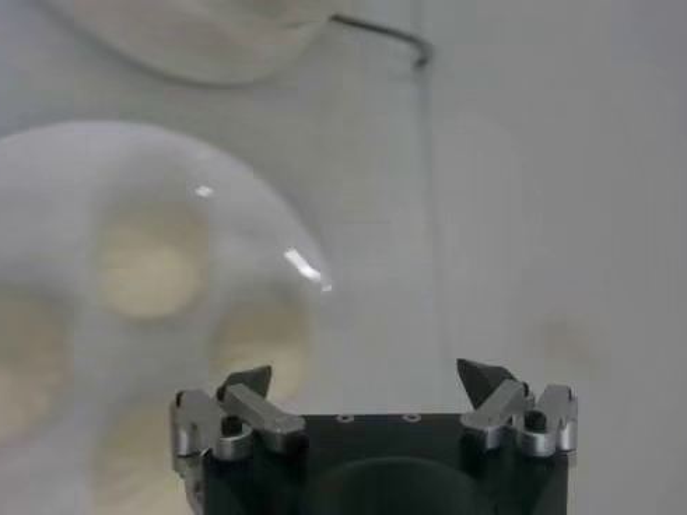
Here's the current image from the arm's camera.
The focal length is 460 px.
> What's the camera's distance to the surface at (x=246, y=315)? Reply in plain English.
The camera sees the surface at (x=246, y=315) at a depth of 37 centimetres.
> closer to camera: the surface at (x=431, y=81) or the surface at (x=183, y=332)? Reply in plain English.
Of the surface at (x=183, y=332) and the surface at (x=431, y=81), the one nearer the lens is the surface at (x=183, y=332).
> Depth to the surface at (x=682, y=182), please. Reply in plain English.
The surface at (x=682, y=182) appears at a camera distance of 38 centimetres.
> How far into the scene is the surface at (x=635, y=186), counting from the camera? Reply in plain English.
The surface at (x=635, y=186) appears at a camera distance of 40 centimetres.
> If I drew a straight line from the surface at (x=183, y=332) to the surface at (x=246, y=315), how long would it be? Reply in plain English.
The actual distance between the surface at (x=183, y=332) and the surface at (x=246, y=315) is close to 5 centimetres.
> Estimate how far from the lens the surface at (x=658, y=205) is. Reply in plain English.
Along the camera's viewing axis, the surface at (x=658, y=205) is 39 centimetres out.
